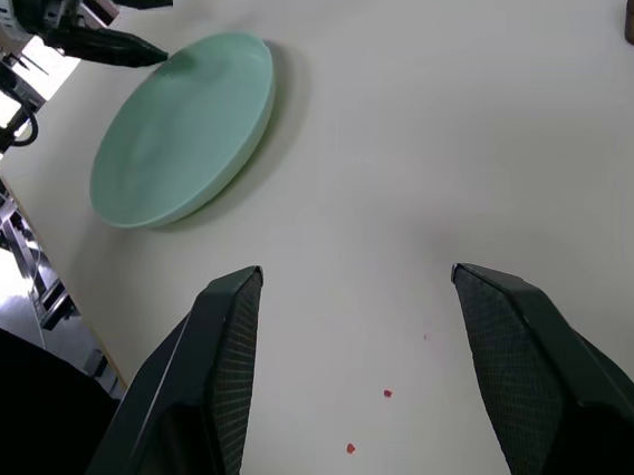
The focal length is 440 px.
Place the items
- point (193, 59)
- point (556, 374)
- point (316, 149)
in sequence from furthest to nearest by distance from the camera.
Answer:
1. point (193, 59)
2. point (316, 149)
3. point (556, 374)

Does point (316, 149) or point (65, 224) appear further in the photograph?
point (65, 224)

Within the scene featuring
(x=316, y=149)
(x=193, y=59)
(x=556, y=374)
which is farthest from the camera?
(x=193, y=59)

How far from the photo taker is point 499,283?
8.2 centimetres

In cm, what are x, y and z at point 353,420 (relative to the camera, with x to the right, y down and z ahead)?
(1.7, 8.4, 20.1)

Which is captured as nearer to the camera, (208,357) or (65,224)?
(208,357)

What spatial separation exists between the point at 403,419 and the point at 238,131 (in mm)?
230

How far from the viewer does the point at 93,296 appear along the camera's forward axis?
1.113 feet

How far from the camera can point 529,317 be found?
7.2 cm

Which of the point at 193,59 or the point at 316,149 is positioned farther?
the point at 193,59

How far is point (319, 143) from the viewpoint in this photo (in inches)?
11.40

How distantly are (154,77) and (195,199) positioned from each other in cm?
17.7

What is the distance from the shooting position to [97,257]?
35.8 centimetres

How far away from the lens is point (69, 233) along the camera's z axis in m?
0.396

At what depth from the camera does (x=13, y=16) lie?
31.6cm

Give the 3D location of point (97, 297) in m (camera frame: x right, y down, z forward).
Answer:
(-0.170, 0.046, 0.336)

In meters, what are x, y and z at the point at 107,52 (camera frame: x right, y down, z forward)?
(-0.164, -0.145, 0.342)

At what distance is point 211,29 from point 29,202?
0.869ft

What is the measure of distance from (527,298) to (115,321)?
0.304m

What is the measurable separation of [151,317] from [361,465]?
176 millimetres

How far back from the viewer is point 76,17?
33.9 cm

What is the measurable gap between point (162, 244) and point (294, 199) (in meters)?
0.111

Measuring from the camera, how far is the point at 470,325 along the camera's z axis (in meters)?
0.098
